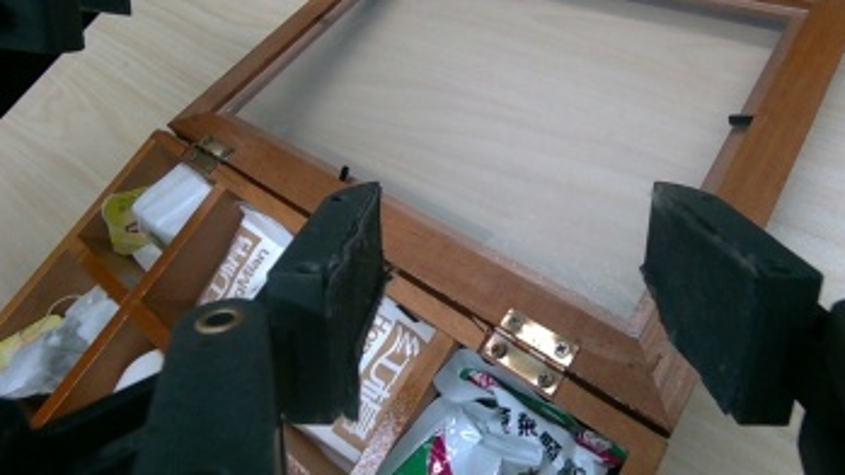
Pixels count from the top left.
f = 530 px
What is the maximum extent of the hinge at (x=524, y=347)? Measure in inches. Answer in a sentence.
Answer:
The span of the hinge at (x=524, y=347) along its longest direction is 0.9 in.
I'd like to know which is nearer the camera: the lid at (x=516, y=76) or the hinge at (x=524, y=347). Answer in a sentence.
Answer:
For the lid at (x=516, y=76) versus the hinge at (x=524, y=347), closer to the camera is the hinge.
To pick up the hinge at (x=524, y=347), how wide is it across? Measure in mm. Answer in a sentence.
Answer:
A gripper closing on the hinge at (x=524, y=347) needs an opening of about 15 mm.
